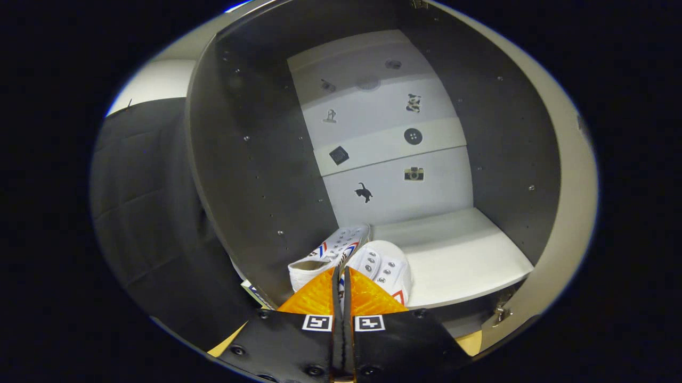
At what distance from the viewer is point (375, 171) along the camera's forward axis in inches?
14.89

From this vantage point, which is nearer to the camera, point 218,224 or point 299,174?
point 218,224

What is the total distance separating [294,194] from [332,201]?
14.6cm

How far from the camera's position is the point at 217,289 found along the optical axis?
55.7 cm

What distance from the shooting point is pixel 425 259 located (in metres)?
0.233

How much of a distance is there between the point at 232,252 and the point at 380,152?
34.2 cm

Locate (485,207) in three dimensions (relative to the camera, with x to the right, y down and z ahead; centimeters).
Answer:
(28.4, 2.0, 27.1)

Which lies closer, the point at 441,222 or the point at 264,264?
the point at 264,264

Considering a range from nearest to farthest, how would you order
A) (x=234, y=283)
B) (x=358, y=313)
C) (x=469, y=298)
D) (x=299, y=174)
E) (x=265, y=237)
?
(x=358, y=313)
(x=469, y=298)
(x=265, y=237)
(x=299, y=174)
(x=234, y=283)

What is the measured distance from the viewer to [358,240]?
28.6cm

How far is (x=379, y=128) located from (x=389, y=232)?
25.7cm

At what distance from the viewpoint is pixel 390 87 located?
30.6 centimetres

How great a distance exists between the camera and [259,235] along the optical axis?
19.6 cm

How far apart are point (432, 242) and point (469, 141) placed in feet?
0.819

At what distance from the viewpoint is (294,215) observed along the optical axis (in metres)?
0.281

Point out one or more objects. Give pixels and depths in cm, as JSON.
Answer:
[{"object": "black cat", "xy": [364, 192], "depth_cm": 40.0}, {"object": "open shoe cabinet", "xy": [256, 175], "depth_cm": 21.3}, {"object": "white back panel", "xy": [396, 165], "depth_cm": 36.2}, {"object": "round dark button", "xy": [413, 135], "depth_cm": 33.1}]

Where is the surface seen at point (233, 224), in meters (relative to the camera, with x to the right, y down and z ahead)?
(-0.124, 0.033, 0.163)

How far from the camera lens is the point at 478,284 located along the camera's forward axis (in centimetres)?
14.2
